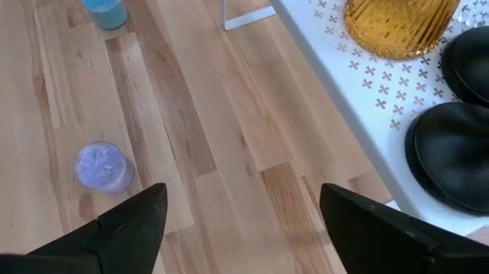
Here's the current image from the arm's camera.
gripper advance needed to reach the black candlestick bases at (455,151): 4.8 cm
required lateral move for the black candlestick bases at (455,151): right
